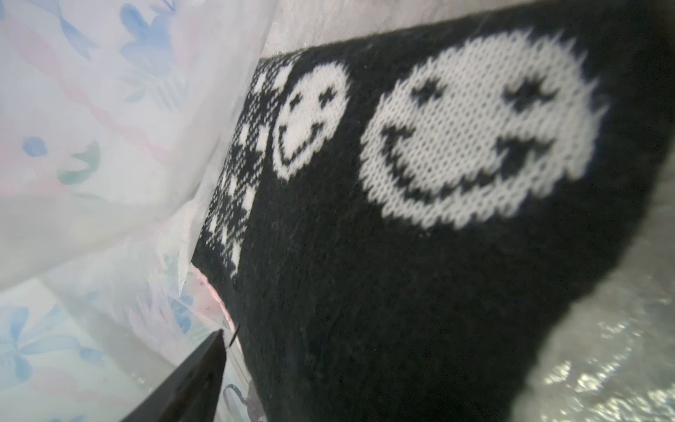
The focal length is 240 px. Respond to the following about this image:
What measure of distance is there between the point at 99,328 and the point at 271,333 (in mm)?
540

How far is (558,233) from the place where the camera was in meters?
0.069

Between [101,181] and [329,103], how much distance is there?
1.711 ft

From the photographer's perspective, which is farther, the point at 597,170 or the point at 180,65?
the point at 180,65

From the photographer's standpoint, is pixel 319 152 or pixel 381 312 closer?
pixel 381 312

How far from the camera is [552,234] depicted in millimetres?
70

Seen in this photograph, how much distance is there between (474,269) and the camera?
0.079m

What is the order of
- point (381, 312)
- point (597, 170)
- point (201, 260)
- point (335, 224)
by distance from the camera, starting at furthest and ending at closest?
point (201, 260) → point (335, 224) → point (381, 312) → point (597, 170)

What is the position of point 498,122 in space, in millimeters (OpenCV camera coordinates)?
(61, -29, 82)

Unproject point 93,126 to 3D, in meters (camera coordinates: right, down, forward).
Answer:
(-0.419, -0.145, 0.432)

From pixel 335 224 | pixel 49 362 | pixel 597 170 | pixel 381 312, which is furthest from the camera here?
pixel 49 362

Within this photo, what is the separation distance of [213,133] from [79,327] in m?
0.446

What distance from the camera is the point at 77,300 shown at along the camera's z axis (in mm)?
445

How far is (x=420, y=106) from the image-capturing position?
0.329 feet

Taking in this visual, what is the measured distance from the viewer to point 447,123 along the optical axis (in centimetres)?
9.2

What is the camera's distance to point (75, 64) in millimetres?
412

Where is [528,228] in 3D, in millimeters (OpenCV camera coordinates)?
(63, 5, 73)

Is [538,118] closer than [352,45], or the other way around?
[538,118]

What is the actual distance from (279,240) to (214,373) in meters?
0.083

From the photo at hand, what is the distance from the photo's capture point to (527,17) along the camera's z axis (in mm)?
82

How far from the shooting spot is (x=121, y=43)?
446mm

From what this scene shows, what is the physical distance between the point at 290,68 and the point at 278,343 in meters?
0.181

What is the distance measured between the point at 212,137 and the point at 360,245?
0.557 m
